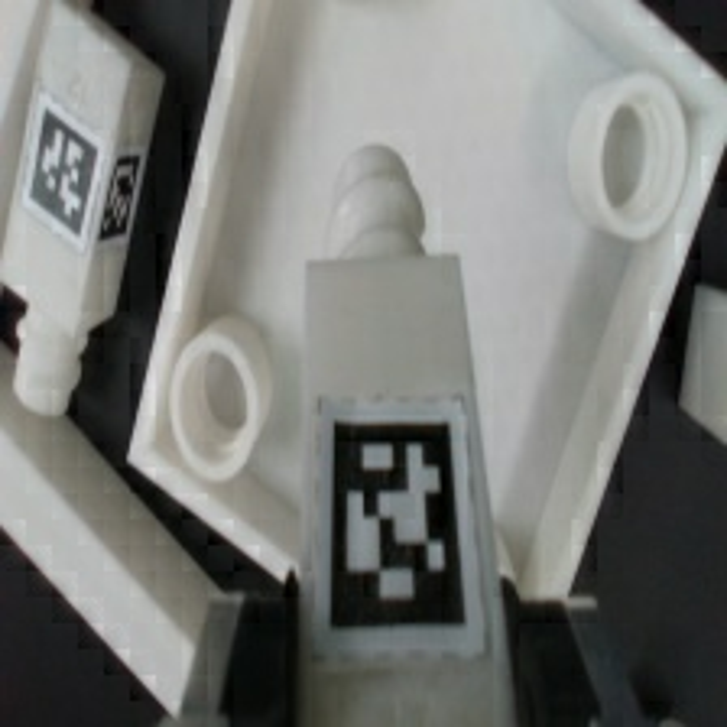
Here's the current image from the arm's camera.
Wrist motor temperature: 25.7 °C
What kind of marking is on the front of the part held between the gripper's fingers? It has a black-and-white square-patterned fiducial marker on it.
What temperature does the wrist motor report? The wrist motor reports a temperature of 25.7 °C.
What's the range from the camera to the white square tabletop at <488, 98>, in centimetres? approximately 20.8cm
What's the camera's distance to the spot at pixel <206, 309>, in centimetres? approximately 21.8cm
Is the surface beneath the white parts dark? Yes, it is dark.
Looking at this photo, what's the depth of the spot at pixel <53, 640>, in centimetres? approximately 24.5cm
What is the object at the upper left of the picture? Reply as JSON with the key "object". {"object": "white furniture leg with a threaded-looking end"}
